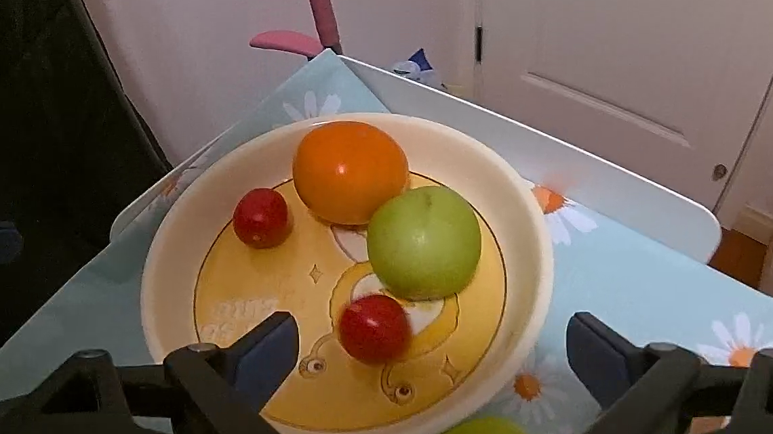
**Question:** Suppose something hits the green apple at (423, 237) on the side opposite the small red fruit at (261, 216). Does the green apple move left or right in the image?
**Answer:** left

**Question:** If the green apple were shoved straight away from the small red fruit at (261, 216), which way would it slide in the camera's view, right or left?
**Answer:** right

